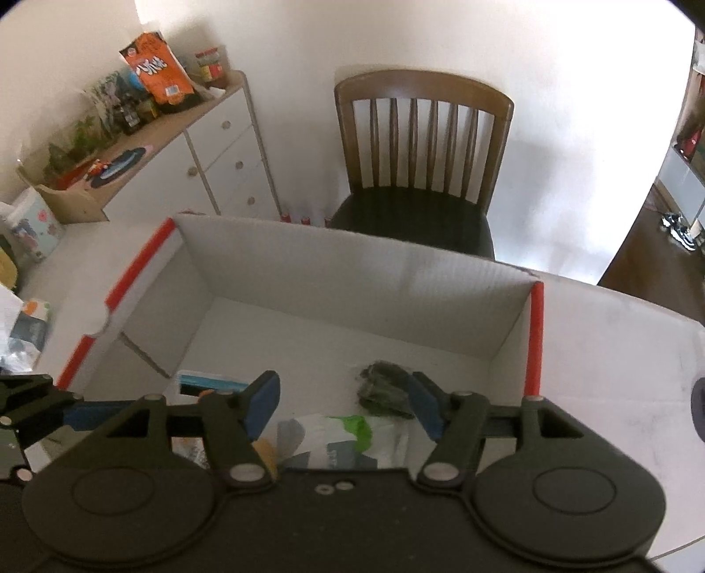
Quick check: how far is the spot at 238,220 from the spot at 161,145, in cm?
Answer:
about 54.2 centimetres
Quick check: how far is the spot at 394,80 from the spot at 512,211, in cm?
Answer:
about 55.5 centimetres
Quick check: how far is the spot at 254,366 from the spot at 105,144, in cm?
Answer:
about 78.9 centimetres
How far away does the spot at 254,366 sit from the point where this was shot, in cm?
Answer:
about 27.4 centimetres
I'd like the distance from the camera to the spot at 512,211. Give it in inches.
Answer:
about 37.0 inches
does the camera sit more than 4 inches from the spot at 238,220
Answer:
yes
